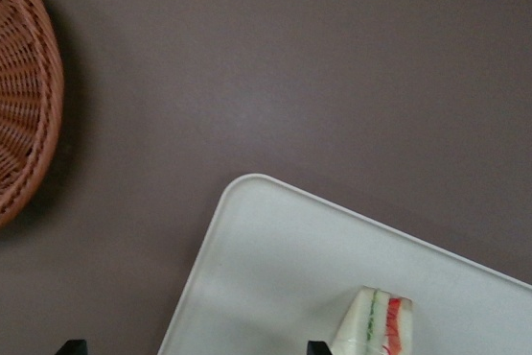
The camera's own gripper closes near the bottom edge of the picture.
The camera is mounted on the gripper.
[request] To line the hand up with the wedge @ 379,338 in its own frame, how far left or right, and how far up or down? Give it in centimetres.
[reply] Right 14.0 centimetres and down 6.6 centimetres
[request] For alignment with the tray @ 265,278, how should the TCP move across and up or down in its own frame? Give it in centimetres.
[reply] Right 4.9 centimetres and down 3.1 centimetres
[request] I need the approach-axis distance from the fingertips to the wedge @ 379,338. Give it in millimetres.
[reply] Approx. 139 millimetres
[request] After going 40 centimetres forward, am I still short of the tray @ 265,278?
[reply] No
